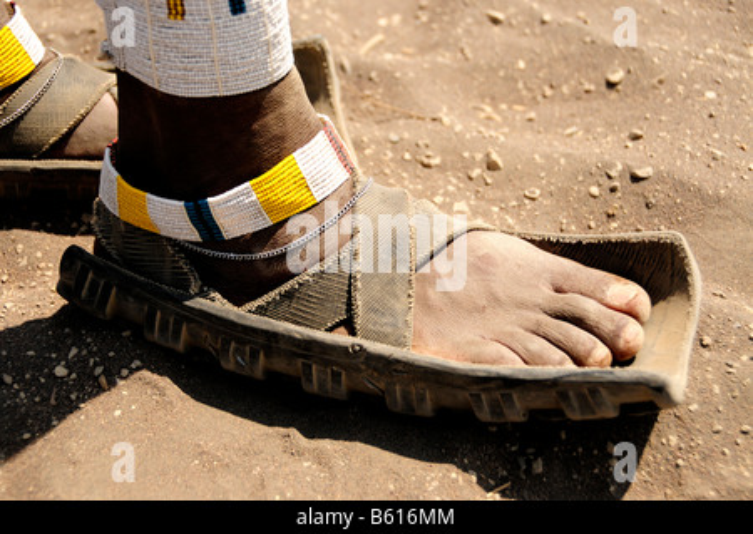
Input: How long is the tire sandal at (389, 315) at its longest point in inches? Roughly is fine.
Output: approximately 12 inches
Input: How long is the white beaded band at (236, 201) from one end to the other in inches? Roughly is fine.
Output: approximately 4 inches
